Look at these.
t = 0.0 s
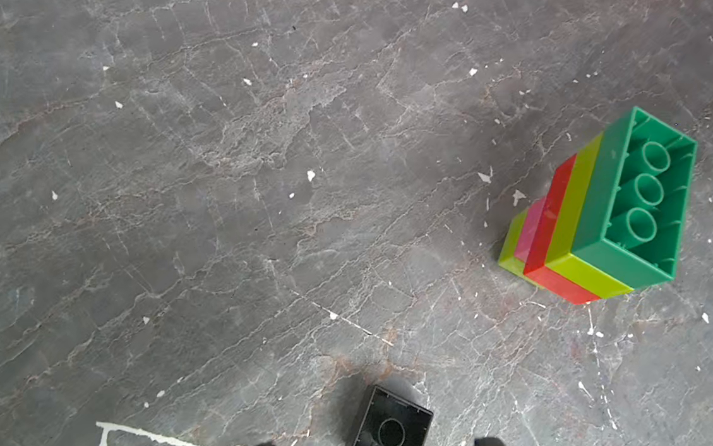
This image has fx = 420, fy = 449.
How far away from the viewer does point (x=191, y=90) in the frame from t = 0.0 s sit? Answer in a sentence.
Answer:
I'd estimate 10.2 in.
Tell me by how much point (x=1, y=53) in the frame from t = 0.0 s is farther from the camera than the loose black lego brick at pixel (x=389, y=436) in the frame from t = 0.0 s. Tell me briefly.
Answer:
by 2.1 in
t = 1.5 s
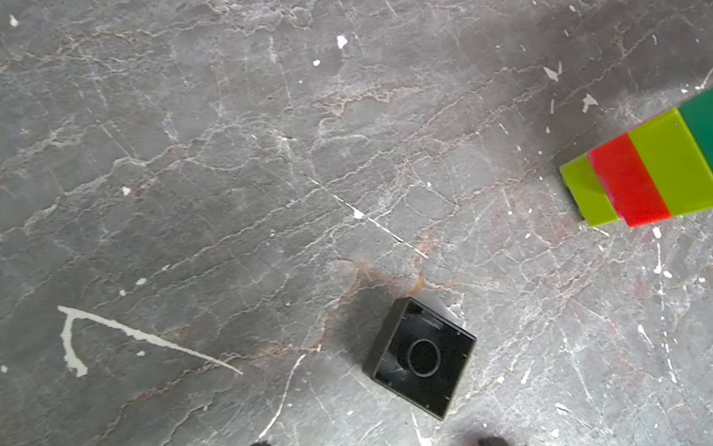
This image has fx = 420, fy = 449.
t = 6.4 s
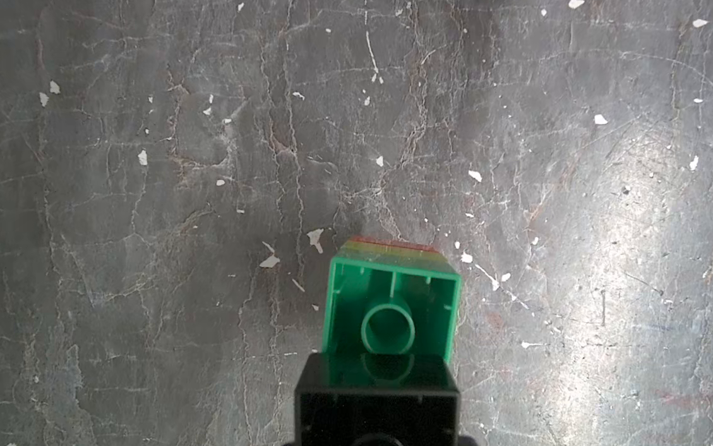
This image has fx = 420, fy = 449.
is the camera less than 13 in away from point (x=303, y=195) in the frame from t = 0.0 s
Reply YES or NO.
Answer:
YES
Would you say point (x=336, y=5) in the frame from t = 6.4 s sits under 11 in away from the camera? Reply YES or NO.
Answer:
YES
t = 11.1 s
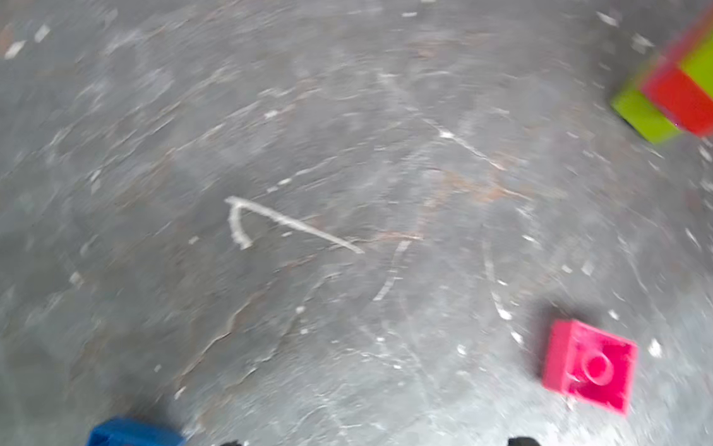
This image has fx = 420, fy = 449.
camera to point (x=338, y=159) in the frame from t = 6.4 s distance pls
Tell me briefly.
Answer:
Looks like 7.9 in.
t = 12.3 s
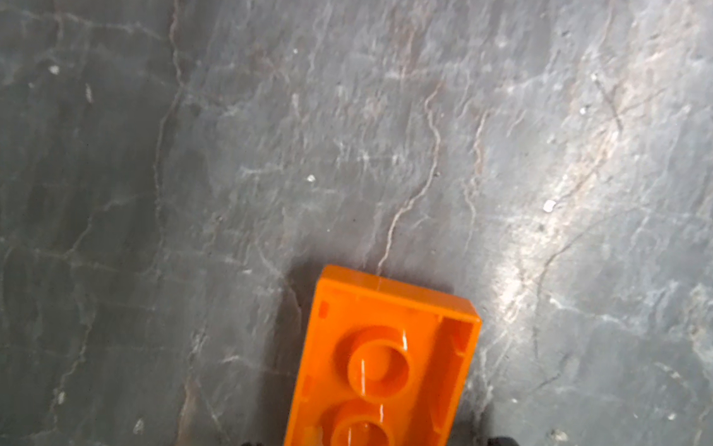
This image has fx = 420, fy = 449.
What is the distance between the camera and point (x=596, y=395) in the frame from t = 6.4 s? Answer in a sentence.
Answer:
I'd say 7.7 in.
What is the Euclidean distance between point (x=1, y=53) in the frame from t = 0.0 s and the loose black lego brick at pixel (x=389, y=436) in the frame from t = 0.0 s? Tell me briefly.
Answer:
Around 11.3 in.
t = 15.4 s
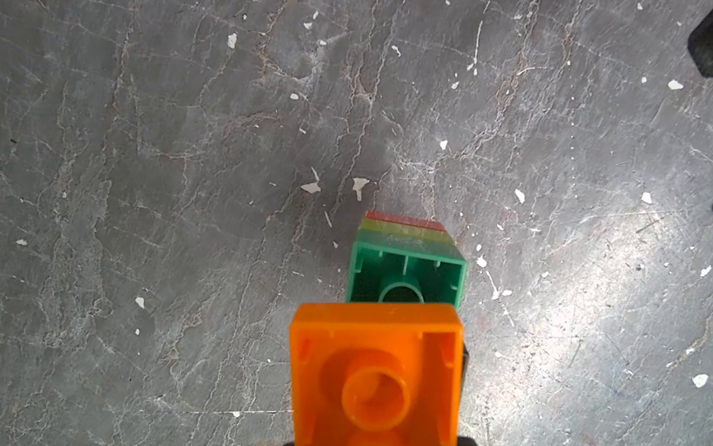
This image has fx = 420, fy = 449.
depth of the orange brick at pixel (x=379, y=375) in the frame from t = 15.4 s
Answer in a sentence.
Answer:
It's roughly 3.2 in from the lens.
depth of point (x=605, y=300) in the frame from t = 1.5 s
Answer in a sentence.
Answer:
The depth is 7.8 in.
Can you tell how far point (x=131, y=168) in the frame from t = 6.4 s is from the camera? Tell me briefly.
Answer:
Depth: 8.2 in.
